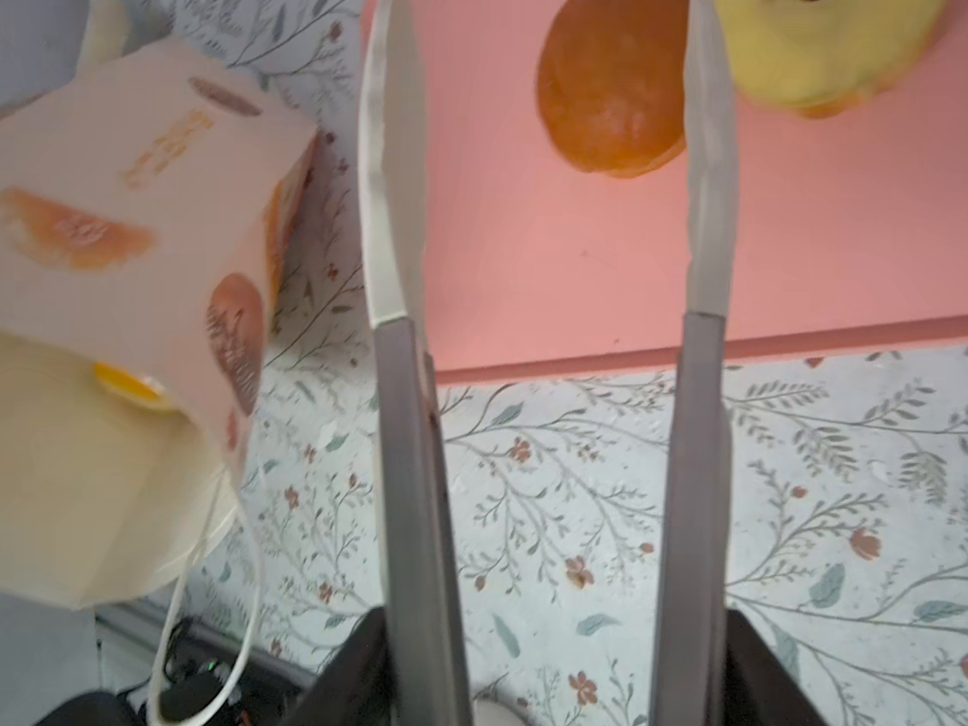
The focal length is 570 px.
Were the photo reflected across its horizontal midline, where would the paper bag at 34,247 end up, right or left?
left

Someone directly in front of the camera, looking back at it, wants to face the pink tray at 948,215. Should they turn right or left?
left

